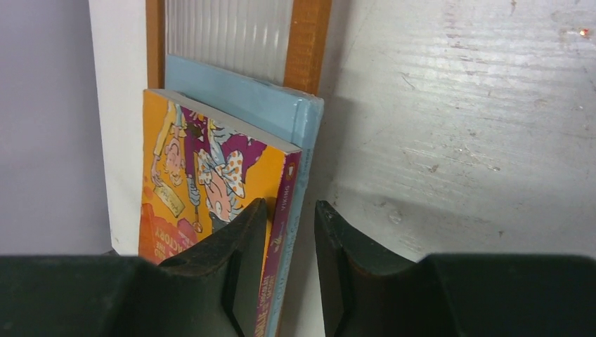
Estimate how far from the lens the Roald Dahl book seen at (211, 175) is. 17.8 centimeters
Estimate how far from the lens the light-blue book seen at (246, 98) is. 16.8 centimeters
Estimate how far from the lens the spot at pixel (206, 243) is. 8.9 centimeters
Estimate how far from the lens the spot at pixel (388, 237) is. 16.5 centimeters
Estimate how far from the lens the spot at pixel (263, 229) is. 13.7 centimeters
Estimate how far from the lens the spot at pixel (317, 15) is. 14.6 centimeters
